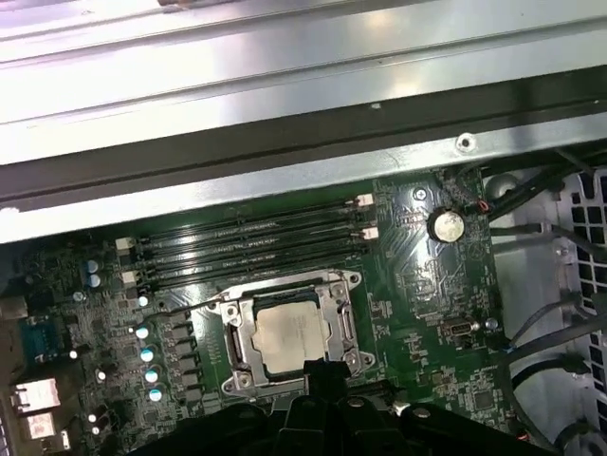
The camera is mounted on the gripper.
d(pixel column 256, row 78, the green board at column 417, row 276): 17.9 cm
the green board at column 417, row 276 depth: 25.3 cm
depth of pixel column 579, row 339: 27.4 cm
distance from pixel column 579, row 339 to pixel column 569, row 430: 6.4 cm
